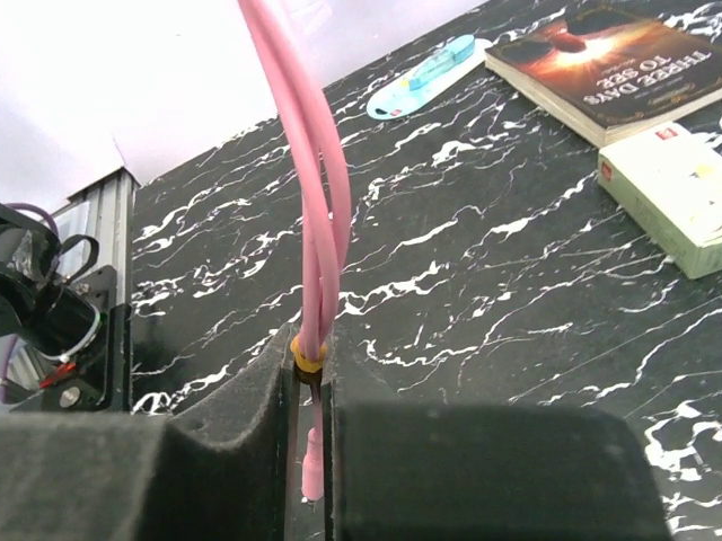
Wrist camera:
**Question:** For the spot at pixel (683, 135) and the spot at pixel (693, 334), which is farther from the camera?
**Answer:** spot at pixel (683, 135)

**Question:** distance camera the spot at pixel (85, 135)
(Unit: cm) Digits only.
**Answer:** 65.8

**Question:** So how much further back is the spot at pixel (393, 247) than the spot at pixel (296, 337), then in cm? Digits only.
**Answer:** 29.6

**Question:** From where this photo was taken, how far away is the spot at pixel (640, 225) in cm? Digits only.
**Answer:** 35.2

